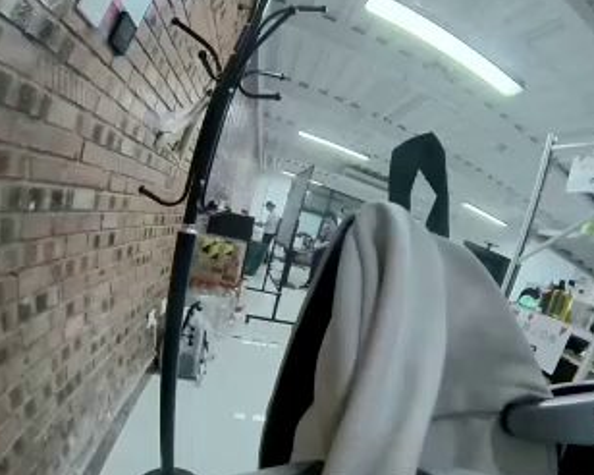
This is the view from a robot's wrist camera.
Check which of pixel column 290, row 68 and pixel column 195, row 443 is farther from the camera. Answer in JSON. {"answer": "pixel column 290, row 68"}
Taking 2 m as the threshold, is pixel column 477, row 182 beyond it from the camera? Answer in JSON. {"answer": true}
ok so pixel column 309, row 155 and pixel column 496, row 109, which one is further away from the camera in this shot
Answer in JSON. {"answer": "pixel column 309, row 155"}
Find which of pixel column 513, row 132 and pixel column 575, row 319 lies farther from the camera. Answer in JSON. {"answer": "pixel column 513, row 132"}
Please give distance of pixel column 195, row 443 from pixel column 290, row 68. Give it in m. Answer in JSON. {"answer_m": 3.86}
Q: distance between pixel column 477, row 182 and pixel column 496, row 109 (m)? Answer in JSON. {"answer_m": 1.86}
